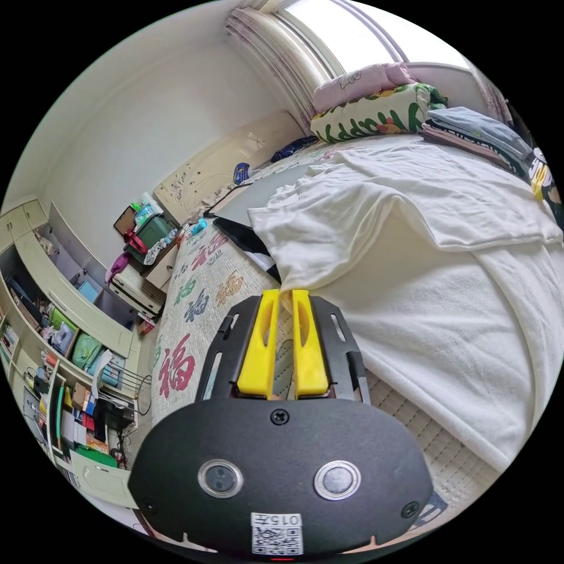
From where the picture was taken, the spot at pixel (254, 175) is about 231 centimetres away.
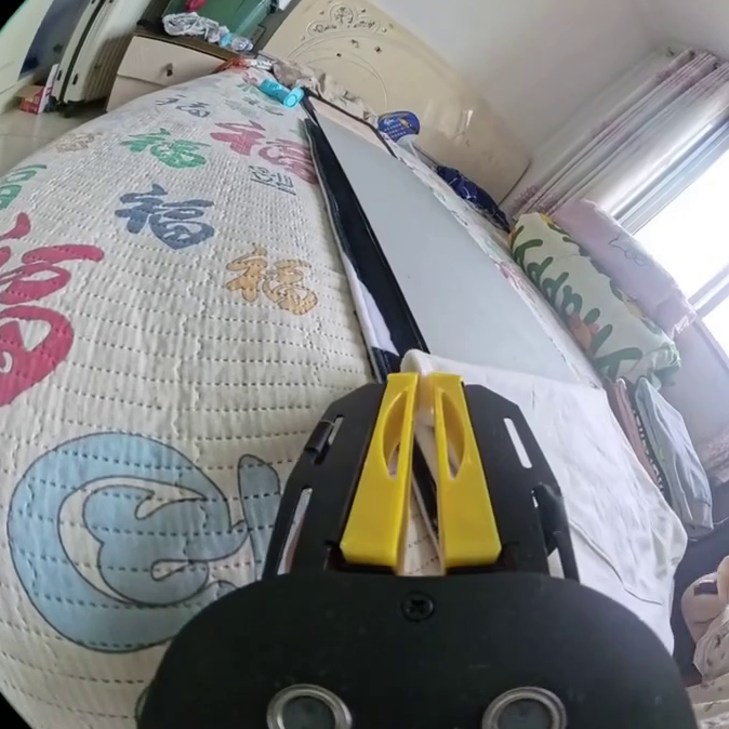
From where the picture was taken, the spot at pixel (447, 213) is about 129 centimetres away.
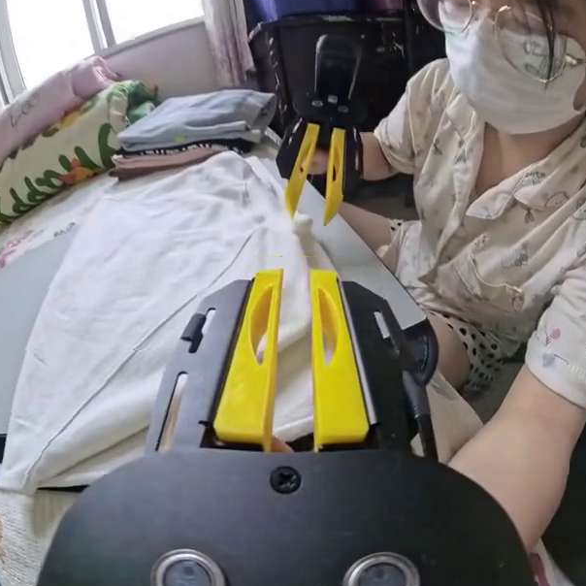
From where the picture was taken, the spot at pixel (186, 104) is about 109 centimetres away.
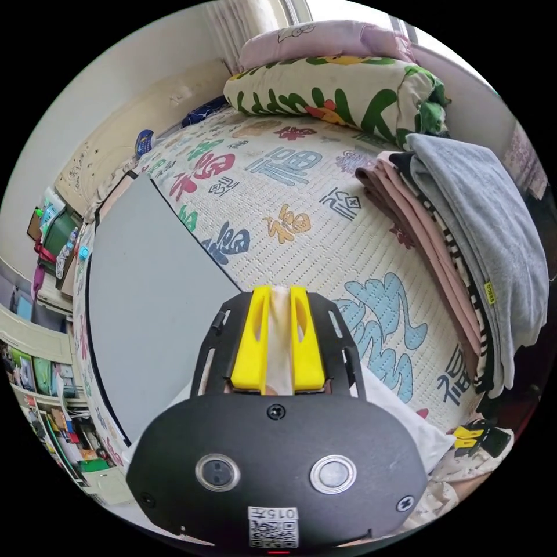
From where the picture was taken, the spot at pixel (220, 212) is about 53 centimetres away.
